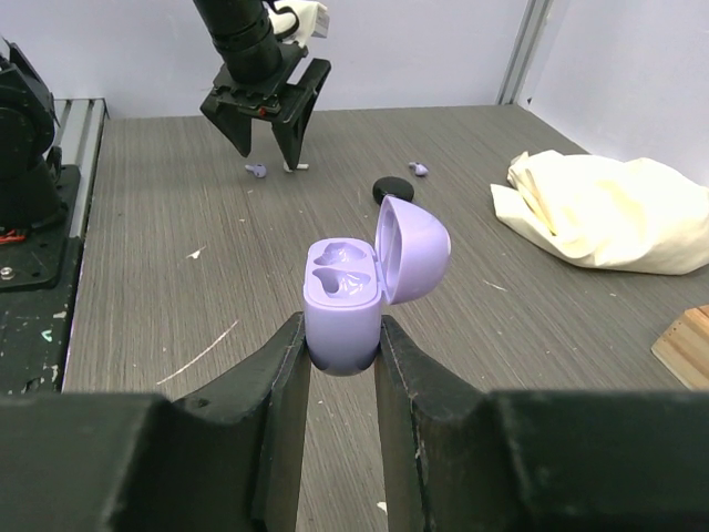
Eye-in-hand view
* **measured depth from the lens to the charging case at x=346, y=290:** 11.6 cm
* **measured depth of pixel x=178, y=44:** 62.5 cm
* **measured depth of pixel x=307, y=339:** 11.6 cm
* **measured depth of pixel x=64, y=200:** 44.5 cm
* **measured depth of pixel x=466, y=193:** 55.1 cm
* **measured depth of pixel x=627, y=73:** 63.7 cm
